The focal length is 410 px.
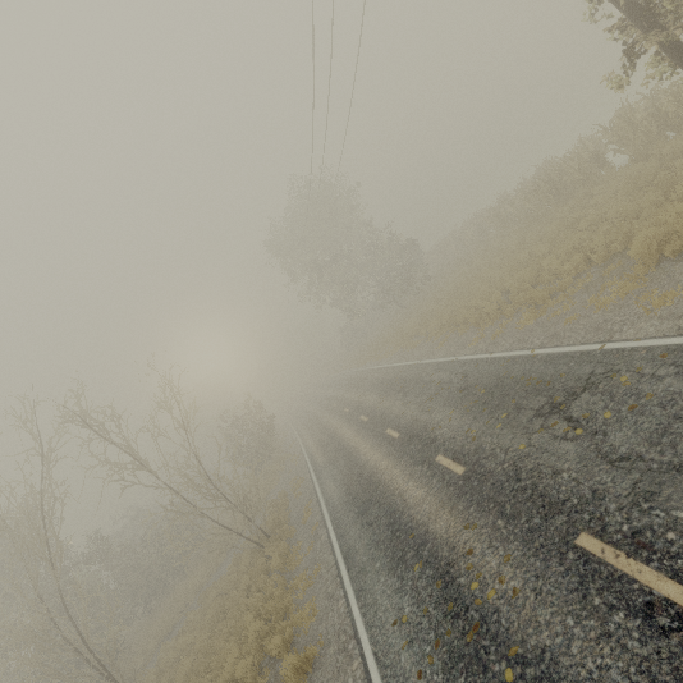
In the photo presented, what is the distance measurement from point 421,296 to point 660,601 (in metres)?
30.7

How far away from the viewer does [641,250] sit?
9446mm

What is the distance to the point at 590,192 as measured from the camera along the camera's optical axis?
16622 mm

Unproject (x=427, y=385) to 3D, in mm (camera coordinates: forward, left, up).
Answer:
(15564, -3179, -1599)

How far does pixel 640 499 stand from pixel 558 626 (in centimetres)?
180

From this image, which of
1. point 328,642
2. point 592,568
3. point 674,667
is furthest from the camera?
point 328,642

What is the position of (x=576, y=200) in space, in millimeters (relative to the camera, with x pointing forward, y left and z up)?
(16592, -9329, 5682)

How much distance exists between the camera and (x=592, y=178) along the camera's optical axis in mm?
17198

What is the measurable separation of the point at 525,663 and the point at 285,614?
8.70 meters

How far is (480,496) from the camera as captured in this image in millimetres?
7988

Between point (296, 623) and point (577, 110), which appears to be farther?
point (577, 110)

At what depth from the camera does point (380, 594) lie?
850 cm

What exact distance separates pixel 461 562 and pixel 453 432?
13.2 feet

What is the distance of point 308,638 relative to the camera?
9.94m

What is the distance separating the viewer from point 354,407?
2319 cm

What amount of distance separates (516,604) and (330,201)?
30.2 metres

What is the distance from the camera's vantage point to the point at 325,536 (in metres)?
13.6

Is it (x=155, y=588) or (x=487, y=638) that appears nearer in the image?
(x=487, y=638)

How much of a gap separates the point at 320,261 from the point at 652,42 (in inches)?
1016

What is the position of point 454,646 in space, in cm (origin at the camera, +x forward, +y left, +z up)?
(609, -157, -425)

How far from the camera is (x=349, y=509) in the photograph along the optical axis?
13.0 meters

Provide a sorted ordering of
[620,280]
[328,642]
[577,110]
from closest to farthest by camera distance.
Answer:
[328,642] < [620,280] < [577,110]
